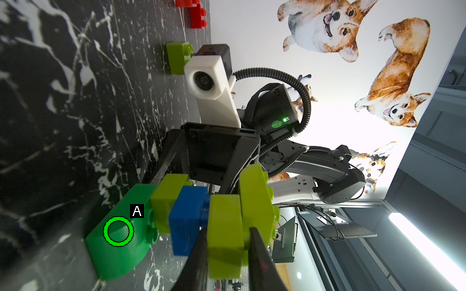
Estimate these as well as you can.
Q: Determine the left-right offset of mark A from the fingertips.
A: Left by 60 mm.
